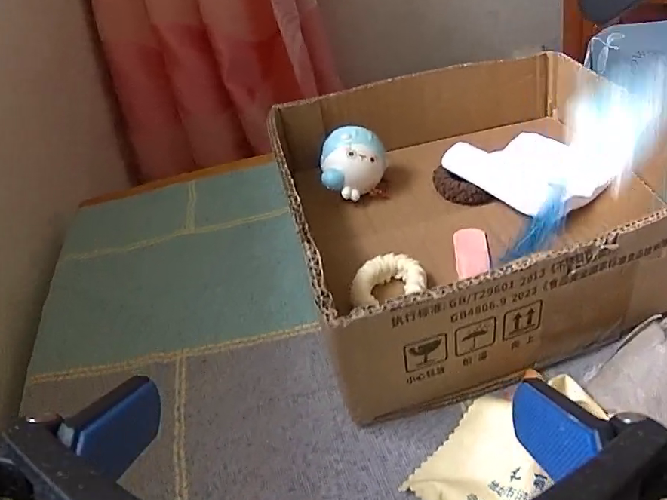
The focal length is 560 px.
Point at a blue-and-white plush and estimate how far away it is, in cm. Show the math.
Position in the image: (352, 153)
Opposite edges: (335, 190), (370, 130)
Apparent size = √((370 - 335)² + (190 - 130)²) = 69 px
Actual size ≈ 4.9 cm
Depth = focal length · actual size / apparent size = 560 · 4.9 / 69 = 39.8 cm
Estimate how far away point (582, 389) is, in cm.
24.1
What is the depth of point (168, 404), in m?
0.294
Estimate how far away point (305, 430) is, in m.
0.271
